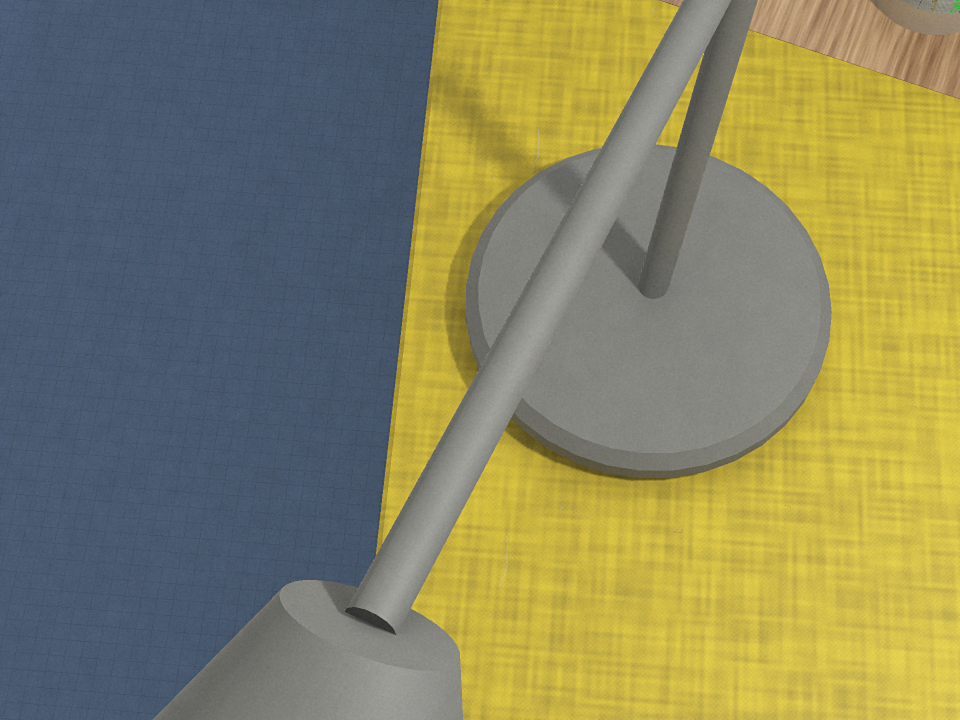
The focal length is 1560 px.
What's the distance to point (x=471, y=332) from the camera position, in inches? Round it.
24
Relative to the camera, is point (x=280, y=651) farther off than point (x=458, y=327)? Return a boolean.
false
Who's closer to the camera, point (x=672, y=128) or point (x=338, y=236)?
point (x=672, y=128)
Point (x=630, y=354): less than 50 in from camera? Return a boolean.
true
Tell me the distance from the viewpoint to point (x=665, y=406). Use inches. Round it.
23
How far is point (x=338, y=236) from point (x=458, y=327), in inches? Round it.
32
Distance from point (x=672, y=128) to point (x=471, y=332), in inches? Round it.
5
